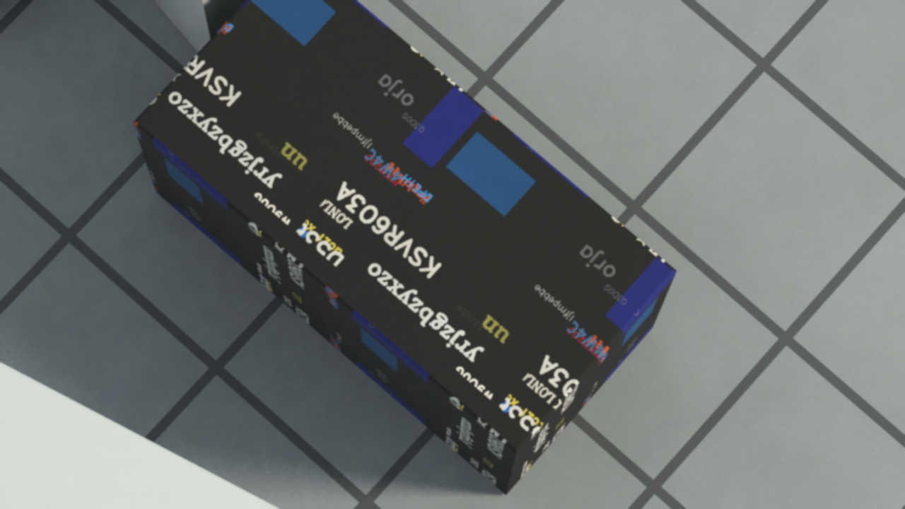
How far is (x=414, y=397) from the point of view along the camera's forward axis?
796 mm

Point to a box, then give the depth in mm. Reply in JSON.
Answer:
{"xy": [404, 225], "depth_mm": 759}

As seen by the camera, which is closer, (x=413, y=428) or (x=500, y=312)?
(x=500, y=312)

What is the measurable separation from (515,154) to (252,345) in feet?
0.355

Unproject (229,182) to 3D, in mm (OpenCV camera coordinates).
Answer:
(-56, -18, 761)

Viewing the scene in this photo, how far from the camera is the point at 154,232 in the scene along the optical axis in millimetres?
835

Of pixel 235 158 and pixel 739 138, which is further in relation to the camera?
pixel 739 138

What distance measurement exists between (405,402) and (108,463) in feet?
0.834

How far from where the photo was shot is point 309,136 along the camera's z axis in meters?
0.764

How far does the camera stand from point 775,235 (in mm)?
838

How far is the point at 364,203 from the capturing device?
0.760 meters

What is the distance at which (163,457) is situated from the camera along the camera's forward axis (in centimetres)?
56.7

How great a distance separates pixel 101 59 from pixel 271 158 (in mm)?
103

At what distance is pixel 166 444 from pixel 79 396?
0.027 metres

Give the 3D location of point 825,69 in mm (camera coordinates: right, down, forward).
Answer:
(105, -52, 849)

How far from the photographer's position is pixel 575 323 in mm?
755

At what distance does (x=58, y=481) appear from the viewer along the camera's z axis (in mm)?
566
